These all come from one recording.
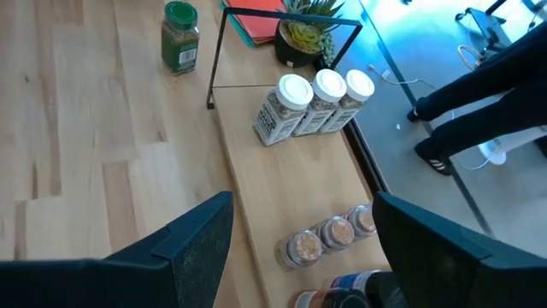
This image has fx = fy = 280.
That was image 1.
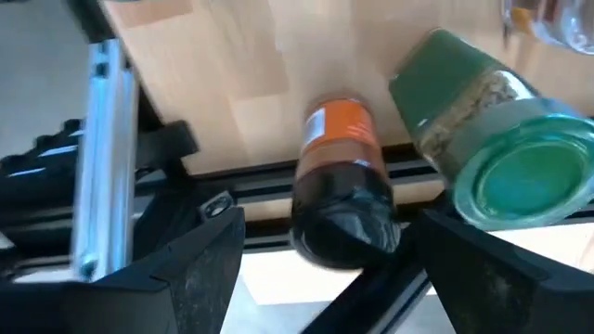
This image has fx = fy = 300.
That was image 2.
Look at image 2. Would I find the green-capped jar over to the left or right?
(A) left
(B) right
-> B
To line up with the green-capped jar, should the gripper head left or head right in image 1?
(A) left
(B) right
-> A
